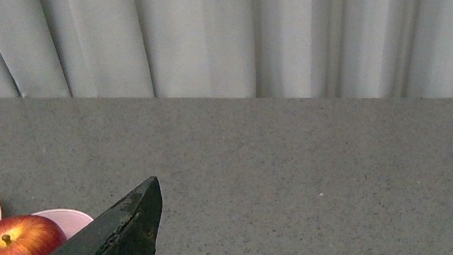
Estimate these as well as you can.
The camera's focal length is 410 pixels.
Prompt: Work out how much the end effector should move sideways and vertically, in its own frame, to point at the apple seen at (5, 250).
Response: 236 mm to the left, 203 mm down.

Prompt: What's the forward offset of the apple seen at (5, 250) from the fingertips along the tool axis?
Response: 145 mm.

